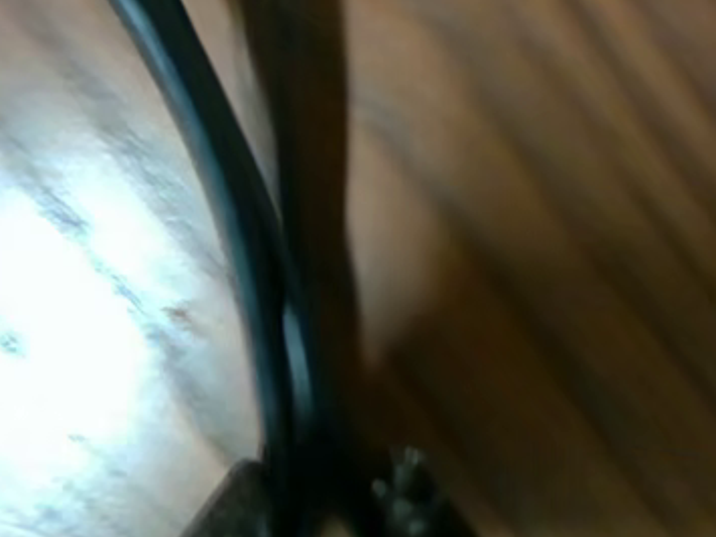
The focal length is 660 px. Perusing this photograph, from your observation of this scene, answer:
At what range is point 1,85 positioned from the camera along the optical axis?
8.2cm

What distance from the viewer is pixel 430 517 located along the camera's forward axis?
7.5 cm

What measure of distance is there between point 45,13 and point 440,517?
3.03 inches

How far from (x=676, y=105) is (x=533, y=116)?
0.016 meters

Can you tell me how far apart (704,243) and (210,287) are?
6.4cm

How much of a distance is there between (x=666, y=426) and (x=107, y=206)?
8.2cm

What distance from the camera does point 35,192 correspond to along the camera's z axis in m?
0.086

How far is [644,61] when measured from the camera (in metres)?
0.079

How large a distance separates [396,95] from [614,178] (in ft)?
0.094

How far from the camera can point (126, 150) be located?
0.084m

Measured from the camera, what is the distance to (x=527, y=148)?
8.2 cm

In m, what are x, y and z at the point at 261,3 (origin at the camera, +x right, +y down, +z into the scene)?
(-0.012, -0.032, 0.078)

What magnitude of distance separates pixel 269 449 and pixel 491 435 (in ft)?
0.105

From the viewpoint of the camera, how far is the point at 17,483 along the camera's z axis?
10.0cm

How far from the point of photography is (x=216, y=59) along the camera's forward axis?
0.080 m

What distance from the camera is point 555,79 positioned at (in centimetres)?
8.0

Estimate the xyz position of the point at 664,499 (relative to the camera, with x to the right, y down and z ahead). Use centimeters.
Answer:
(4.4, 3.3, 9.6)

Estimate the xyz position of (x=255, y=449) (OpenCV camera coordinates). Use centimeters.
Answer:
(-1.5, 2.7, 9.6)
